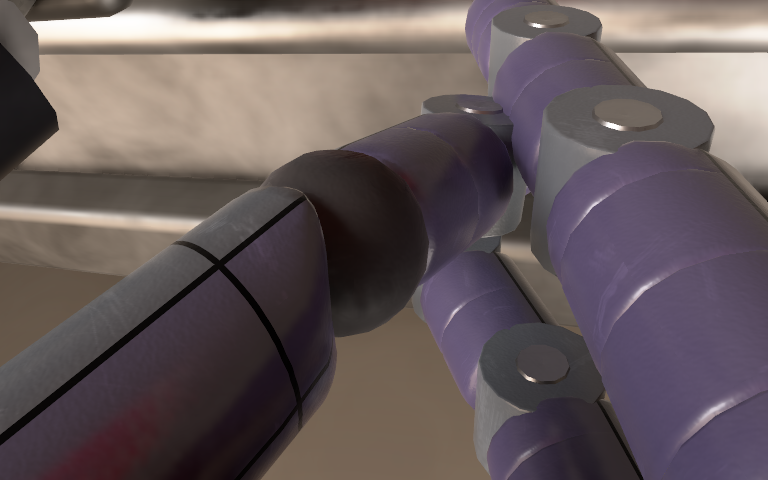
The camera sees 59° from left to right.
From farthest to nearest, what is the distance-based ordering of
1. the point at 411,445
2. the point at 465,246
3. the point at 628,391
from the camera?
the point at 411,445 → the point at 465,246 → the point at 628,391

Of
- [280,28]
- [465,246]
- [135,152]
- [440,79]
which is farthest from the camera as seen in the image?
[135,152]

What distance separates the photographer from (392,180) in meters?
0.080

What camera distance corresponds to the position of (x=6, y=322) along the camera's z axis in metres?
2.415

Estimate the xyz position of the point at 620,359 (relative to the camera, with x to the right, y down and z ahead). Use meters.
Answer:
(0.022, 0.011, 0.064)

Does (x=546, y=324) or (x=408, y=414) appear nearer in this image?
(x=546, y=324)

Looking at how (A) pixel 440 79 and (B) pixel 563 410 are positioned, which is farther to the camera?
(A) pixel 440 79

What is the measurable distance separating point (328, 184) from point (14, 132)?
5.8 centimetres

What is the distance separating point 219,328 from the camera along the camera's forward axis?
5.9 centimetres

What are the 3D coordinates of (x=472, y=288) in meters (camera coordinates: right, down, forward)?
(0.017, 0.009, 0.130)

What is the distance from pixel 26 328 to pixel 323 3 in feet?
8.212

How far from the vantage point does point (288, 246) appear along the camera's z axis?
0.067m

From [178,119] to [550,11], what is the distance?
23.2 cm

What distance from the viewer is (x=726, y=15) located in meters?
0.180

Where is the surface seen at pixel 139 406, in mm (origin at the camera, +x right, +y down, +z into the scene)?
(-19, 13, 52)

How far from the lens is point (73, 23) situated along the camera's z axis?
0.255 meters

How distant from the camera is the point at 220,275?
63 millimetres

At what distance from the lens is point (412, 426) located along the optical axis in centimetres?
179.0

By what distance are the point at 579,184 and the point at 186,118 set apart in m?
0.266

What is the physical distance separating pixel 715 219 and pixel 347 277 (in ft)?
0.124

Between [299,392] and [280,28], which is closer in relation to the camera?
[299,392]

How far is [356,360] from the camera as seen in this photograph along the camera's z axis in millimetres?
1956

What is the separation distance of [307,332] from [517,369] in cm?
5.7
